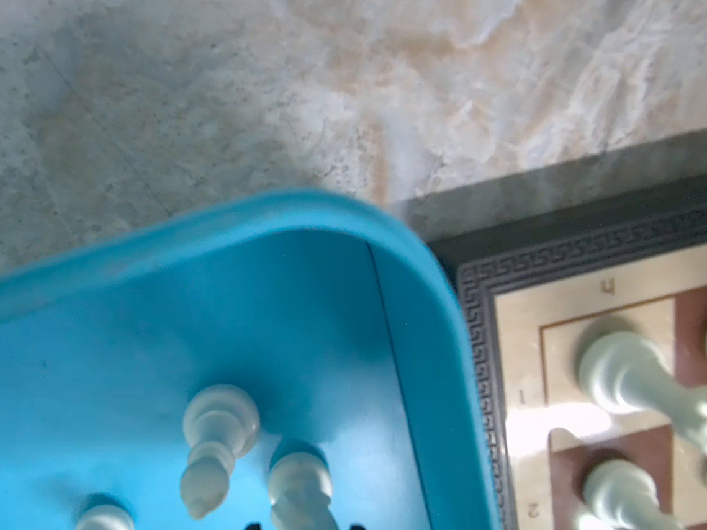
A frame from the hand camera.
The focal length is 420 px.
the surface at x=440, y=228 distance from viewpoint - 11.0 cm.
the surface at x=619, y=23 depth (from camera) - 10.9 cm.
the white knight at x=301, y=503 observed depth - 10.0 cm.
the surface at x=77, y=215 distance from lens - 9.5 cm.
